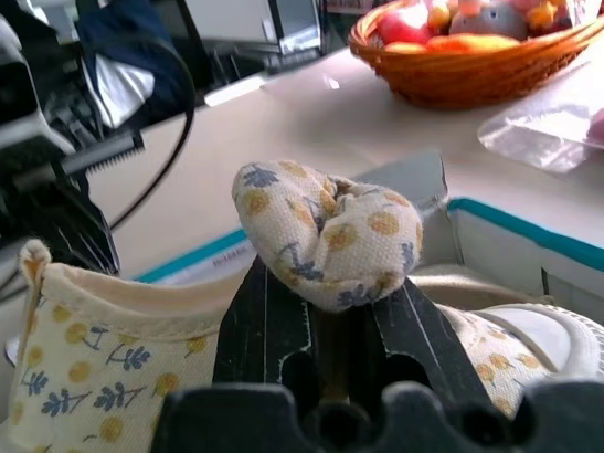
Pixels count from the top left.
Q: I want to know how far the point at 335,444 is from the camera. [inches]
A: 2.4 in
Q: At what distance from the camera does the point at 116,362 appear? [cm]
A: 10.9 cm
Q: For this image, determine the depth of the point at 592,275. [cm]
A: 17.9 cm
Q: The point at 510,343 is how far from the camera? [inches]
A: 4.4 in
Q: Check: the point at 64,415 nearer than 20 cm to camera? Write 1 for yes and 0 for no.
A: 1
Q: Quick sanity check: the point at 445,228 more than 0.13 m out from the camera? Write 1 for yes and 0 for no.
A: 1
